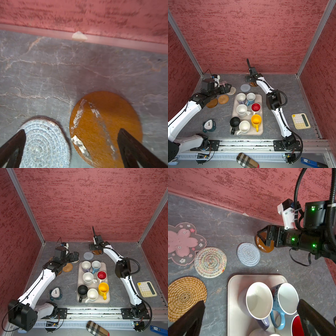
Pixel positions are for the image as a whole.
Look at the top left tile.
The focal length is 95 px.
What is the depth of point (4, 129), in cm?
18.5
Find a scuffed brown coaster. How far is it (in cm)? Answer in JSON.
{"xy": [104, 119], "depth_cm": 15.4}
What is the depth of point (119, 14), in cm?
16.1
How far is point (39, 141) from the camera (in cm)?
16.5
